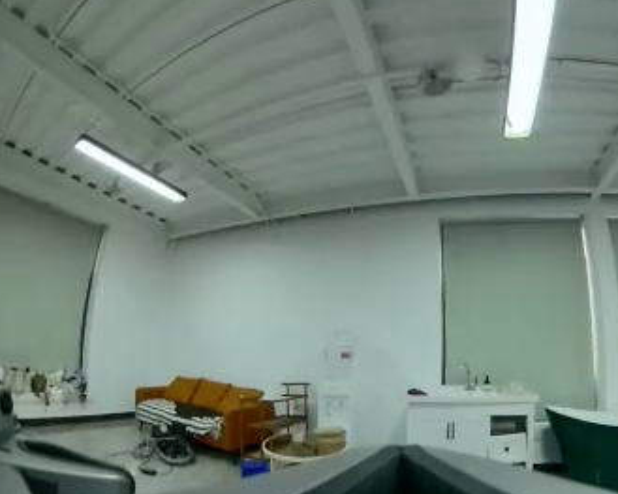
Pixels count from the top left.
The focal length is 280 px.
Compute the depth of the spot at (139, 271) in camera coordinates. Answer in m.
around 4.21 m

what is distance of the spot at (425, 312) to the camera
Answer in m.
around 2.61 m

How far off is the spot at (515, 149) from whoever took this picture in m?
around 2.13 m

